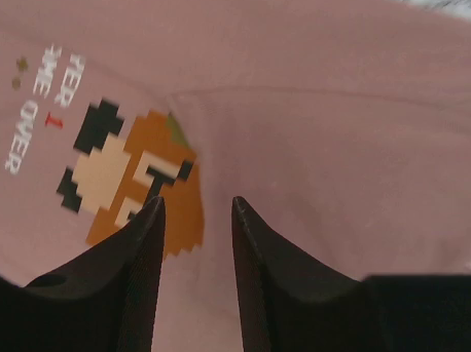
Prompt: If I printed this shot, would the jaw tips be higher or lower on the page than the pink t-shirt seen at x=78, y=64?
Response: In the shot, the jaw tips appear lower than the pink t-shirt seen at x=78, y=64.

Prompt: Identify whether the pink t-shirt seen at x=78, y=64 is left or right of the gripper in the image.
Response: Left, judging by the image.

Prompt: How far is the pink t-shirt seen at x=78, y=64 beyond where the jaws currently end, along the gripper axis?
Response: Roughly 6.2 in.

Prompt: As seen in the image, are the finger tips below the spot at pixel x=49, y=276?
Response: No.

